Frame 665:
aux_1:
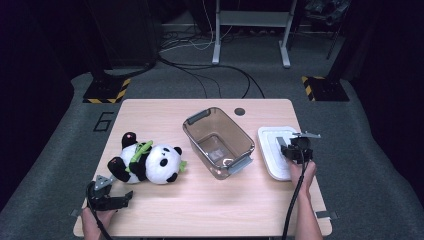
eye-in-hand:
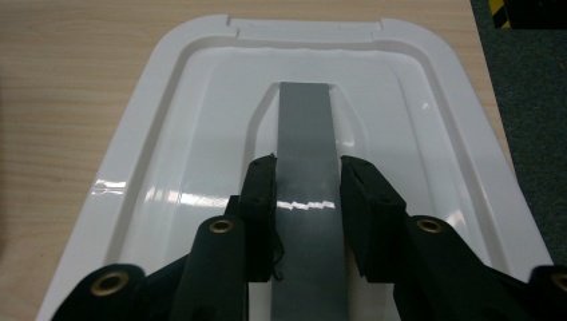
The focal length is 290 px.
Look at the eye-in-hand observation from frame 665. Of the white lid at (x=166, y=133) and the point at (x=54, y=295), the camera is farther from the white lid at (x=166, y=133).
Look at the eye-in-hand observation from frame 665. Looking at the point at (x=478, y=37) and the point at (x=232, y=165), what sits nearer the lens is the point at (x=232, y=165).
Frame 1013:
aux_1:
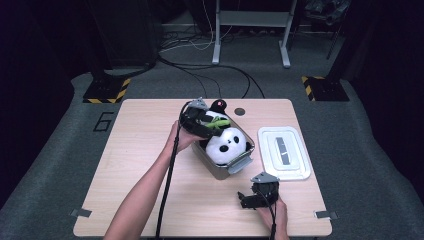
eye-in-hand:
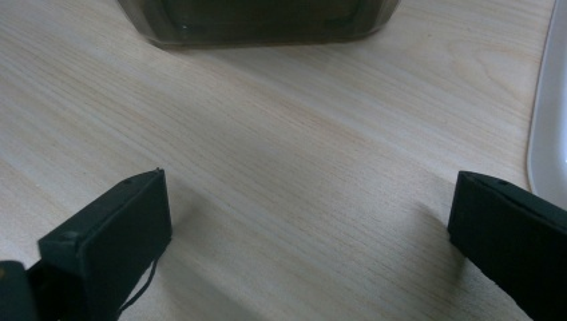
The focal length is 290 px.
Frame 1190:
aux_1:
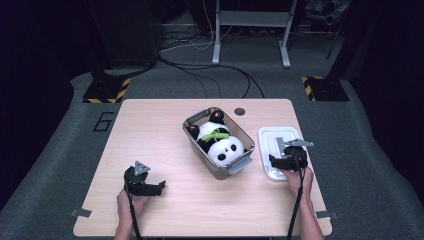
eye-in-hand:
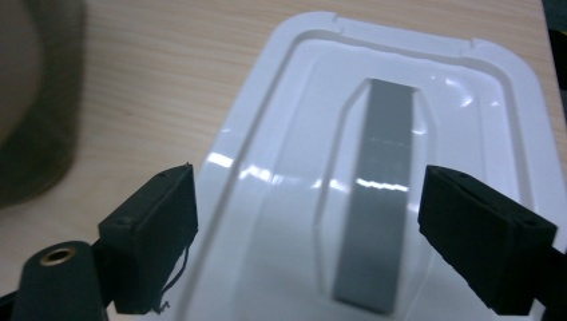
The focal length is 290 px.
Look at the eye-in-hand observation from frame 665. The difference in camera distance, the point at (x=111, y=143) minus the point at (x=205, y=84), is -2.6 cm.
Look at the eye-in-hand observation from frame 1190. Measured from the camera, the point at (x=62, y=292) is 4.9 cm away.
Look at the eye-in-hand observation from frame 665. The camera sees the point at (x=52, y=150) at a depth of 18.0 cm.
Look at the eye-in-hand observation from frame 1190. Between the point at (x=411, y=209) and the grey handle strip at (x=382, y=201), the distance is 1.5 cm.
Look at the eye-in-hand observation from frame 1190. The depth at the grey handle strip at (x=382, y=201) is 14.7 cm.
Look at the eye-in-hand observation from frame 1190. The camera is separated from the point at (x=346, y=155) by 16.0 cm.
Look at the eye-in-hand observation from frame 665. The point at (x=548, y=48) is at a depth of 101.2 cm.
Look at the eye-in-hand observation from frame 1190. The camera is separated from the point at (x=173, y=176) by 8.4 cm.
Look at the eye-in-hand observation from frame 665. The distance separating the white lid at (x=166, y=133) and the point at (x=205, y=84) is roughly 4.0 cm.
